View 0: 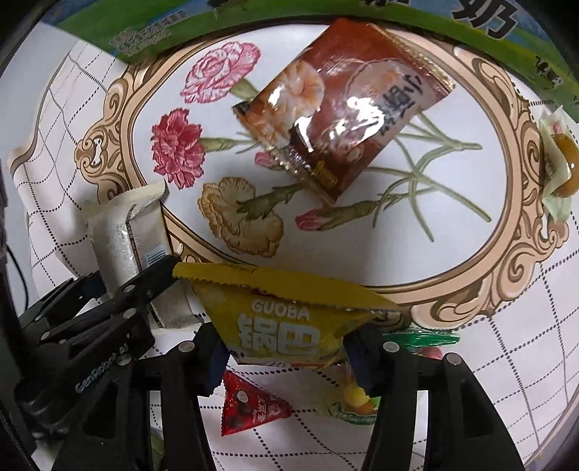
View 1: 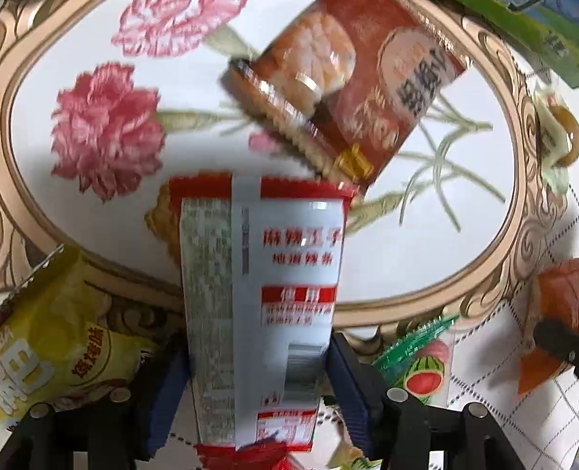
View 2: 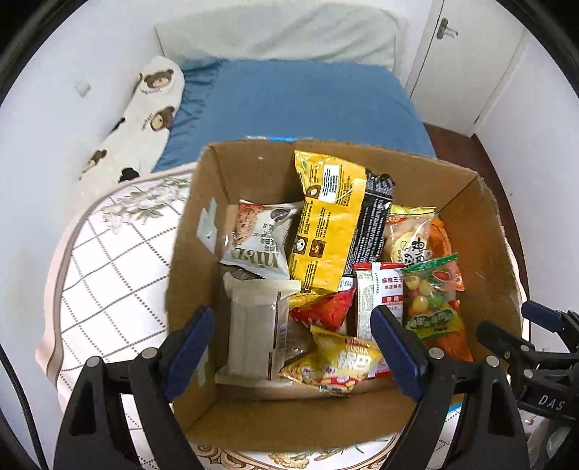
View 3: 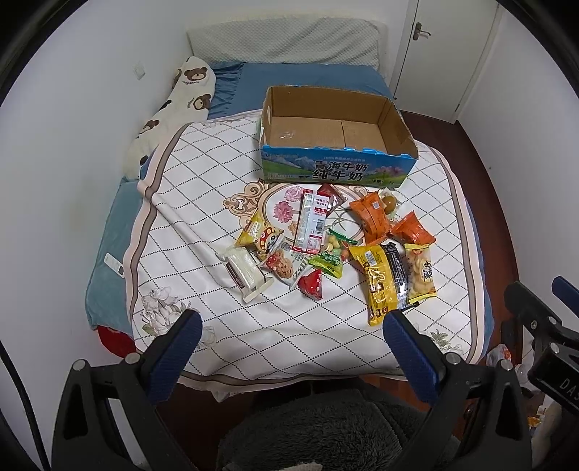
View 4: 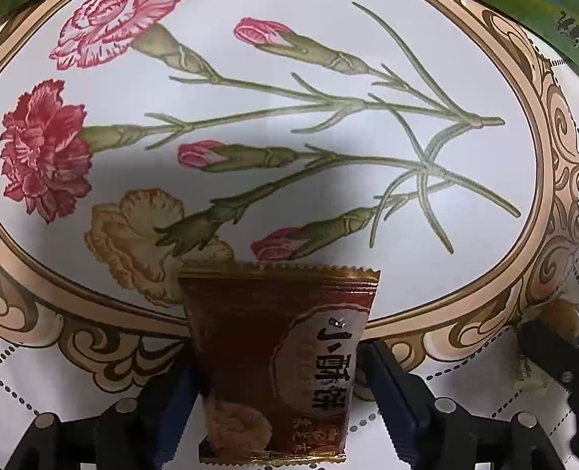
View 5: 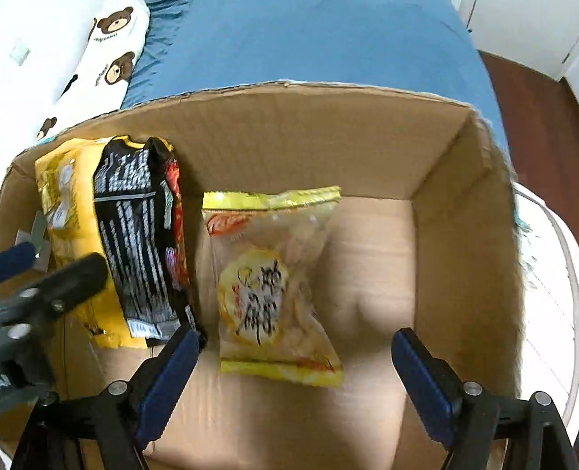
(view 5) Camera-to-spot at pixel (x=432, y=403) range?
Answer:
2.6 inches
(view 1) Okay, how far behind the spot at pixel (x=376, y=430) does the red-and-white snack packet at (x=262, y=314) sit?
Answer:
1.1 inches
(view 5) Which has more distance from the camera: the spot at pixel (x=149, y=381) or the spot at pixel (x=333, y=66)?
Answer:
the spot at pixel (x=333, y=66)
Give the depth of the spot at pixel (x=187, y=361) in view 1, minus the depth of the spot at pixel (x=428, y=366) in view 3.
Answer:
0.9 inches
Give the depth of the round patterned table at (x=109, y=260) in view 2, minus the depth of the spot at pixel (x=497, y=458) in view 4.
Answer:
6.8 inches
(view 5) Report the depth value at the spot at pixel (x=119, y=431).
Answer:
1.8 inches
